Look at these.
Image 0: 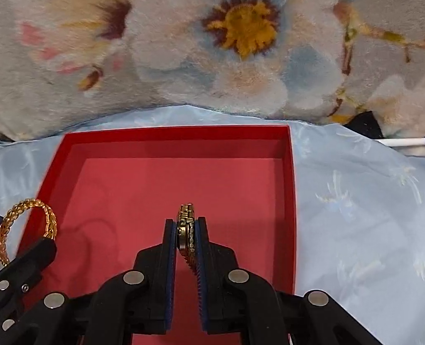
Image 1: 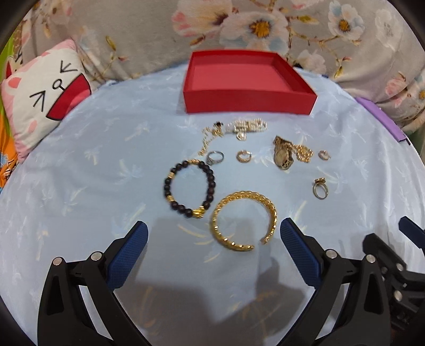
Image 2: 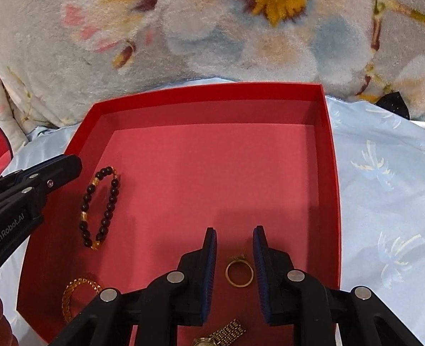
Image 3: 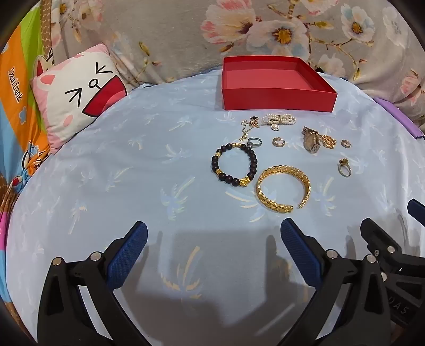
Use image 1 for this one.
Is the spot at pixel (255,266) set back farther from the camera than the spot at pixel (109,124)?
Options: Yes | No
No
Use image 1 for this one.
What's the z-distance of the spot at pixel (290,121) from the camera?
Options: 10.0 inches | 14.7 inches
10.0 inches
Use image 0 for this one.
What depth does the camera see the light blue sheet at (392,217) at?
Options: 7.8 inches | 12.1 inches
7.8 inches
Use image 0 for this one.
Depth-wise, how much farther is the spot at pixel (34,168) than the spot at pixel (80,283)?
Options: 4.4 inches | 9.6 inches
4.4 inches
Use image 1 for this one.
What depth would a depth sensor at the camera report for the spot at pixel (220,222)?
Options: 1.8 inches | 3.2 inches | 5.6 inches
5.6 inches
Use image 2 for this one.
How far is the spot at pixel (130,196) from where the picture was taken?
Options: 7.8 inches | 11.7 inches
7.8 inches
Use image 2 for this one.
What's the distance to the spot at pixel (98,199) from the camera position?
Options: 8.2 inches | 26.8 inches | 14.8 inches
8.2 inches
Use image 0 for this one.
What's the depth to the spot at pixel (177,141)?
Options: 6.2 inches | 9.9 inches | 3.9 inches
9.9 inches
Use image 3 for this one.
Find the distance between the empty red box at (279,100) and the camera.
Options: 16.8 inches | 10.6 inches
10.6 inches
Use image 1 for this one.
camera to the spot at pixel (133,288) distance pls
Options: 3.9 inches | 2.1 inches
3.9 inches
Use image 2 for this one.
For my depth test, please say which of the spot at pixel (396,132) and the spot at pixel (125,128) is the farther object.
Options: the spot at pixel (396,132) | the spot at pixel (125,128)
the spot at pixel (125,128)
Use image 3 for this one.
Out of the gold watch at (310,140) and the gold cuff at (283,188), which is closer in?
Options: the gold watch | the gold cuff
the gold cuff
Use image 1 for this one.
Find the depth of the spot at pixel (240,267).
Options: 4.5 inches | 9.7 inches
4.5 inches
